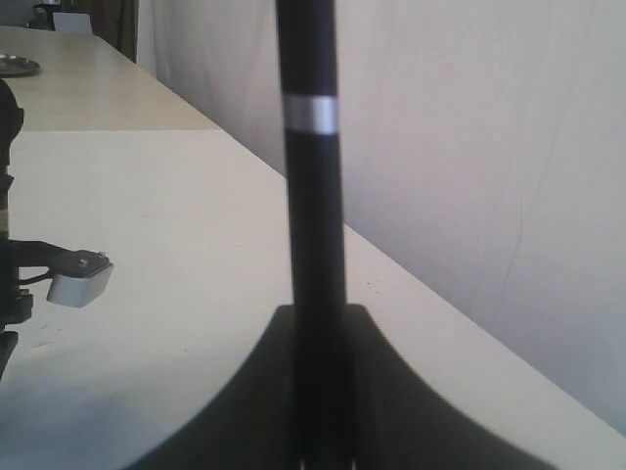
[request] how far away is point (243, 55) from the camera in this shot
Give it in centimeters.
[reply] Point (243, 55) sits about 128.7 cm away.
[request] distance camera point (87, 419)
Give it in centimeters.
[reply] It's about 38.6 cm away.
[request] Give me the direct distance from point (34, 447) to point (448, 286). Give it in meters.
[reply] Looks like 0.579 m.
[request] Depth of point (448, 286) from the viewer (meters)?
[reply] I'd say 0.754 m.
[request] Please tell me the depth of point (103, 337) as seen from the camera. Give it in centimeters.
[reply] Depth: 47.1 cm.
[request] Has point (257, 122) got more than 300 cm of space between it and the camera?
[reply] no
